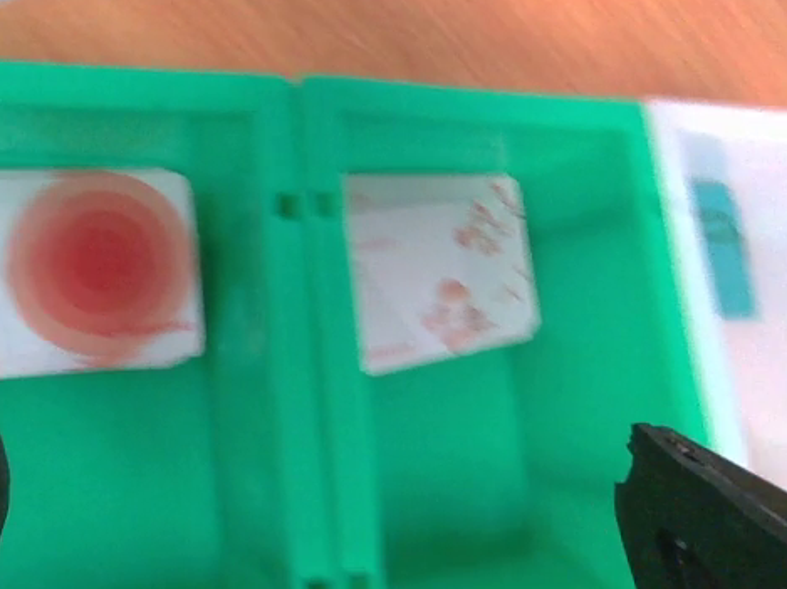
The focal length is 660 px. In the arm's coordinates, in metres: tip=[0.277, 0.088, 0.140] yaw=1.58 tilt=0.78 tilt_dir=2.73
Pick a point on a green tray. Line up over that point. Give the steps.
Green tray: pixel (257, 489)
Where the gripper would land: (164, 421)
Offset right in the picture ≈ 0.017 m
Offset up in the picture ≈ -0.014 m
Picture right, in the arm's axes = (cos(yaw), sin(yaw)) = (cos(1.58), sin(1.58)) = (-0.009, 1.000)
Picture up, in the arm's axes = (-sin(yaw), cos(yaw)) = (-1.000, -0.009)
Move = offset right × picture right + offset up × picture up = 0.017 × (-0.009, 1.000) + (-0.014) × (-1.000, -0.009) = (0.014, 0.017) m
Goal = tip + move = (0.277, 0.088) + (0.014, 0.017) = (0.291, 0.105) m
Length of the move = √(0.014² + 0.017²) = 0.022 m
Lined up to begin with (within 0.02 m)? 0.022 ≥ 0.02, so no
